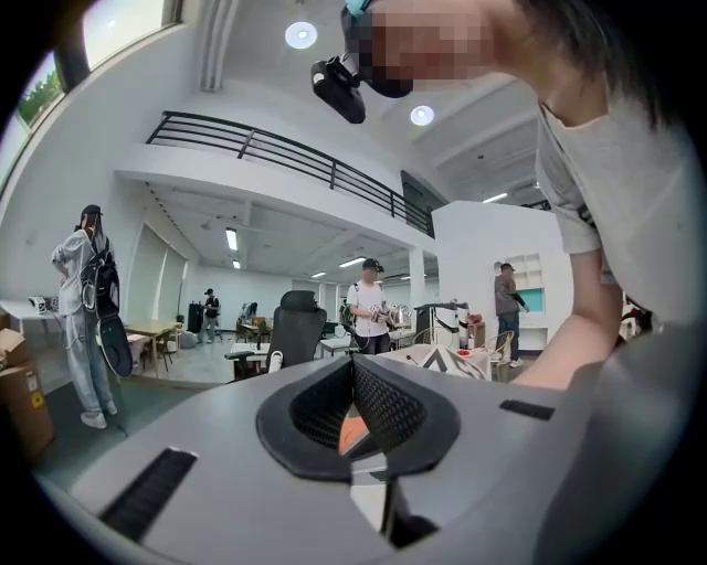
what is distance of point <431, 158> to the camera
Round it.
4.9 meters
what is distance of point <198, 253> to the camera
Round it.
4.7 meters
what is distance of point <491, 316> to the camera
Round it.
3.0 meters
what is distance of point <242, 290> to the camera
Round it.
5.6 meters
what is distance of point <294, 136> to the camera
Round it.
2.5 meters
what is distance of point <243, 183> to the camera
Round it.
1.7 meters
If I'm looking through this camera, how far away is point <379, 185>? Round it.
3.4 meters
